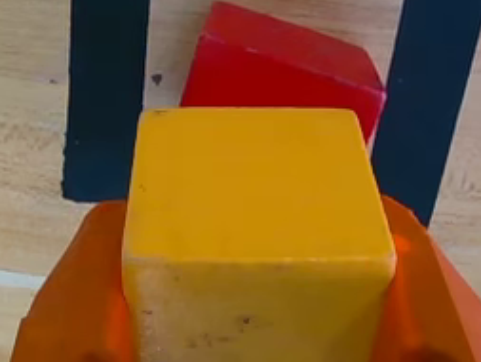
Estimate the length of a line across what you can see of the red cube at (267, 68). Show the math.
True size ≈ 3.9 cm
Endpoints: (195, 51), (385, 97)
Apparent size = √((385 - 195)² + (97 - 51)²) = 195 px
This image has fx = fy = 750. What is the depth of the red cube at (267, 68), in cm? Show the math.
Depth = focal length · true size / apparent size = 750 · 3.9 / 195 = 15.0 cm
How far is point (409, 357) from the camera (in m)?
0.104
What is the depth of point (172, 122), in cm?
13.5
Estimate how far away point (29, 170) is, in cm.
20.8
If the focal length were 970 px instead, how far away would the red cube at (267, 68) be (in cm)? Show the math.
Depth = focal length · true size / apparent size = 970 · 3.9 / 195 = 19.4 cm
